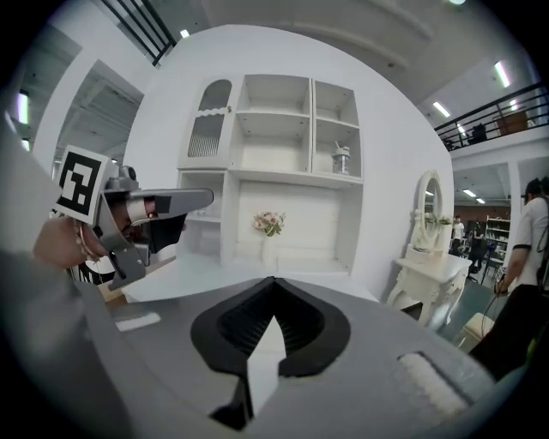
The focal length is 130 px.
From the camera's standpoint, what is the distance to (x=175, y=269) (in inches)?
20.60

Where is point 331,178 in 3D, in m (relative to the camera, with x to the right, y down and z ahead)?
(0.272, -0.179, 0.572)

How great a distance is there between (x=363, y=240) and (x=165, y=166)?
144.3 centimetres

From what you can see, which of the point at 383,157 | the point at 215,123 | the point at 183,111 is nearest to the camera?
the point at 215,123

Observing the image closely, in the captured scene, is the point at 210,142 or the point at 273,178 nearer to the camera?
the point at 210,142

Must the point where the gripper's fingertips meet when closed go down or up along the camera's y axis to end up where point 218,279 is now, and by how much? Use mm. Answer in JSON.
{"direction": "down", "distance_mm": 231}

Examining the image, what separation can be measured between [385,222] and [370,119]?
0.805 meters

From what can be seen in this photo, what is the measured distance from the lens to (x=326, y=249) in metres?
0.819

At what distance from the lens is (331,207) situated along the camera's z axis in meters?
0.809

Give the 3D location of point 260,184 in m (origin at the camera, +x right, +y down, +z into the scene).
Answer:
(-0.088, -0.202, 0.807)

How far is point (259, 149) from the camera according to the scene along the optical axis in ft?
2.580

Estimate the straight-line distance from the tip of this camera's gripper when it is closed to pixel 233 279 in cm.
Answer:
52.5

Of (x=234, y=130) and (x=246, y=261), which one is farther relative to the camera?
(x=246, y=261)

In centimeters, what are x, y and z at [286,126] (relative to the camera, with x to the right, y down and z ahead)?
(7.3, -51.2, 64.8)

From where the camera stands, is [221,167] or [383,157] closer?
[221,167]

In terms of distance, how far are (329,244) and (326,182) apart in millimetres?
428

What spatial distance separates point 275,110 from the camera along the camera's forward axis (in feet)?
2.468

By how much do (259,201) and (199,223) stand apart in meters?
0.445

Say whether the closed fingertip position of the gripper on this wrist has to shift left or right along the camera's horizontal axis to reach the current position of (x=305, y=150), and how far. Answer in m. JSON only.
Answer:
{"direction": "right", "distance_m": 0.173}

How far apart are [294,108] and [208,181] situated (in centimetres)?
77.3

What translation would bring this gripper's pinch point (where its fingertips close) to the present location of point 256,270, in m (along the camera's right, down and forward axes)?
(-0.088, 0.233, 0.543)

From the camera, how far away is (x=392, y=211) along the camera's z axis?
2.585ft

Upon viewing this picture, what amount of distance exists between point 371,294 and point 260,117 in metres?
1.001

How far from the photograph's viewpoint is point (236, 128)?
58.4 centimetres

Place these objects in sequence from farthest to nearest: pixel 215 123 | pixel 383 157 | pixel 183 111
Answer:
pixel 383 157
pixel 183 111
pixel 215 123

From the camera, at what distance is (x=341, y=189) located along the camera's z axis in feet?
2.547

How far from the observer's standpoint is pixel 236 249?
2.717 ft
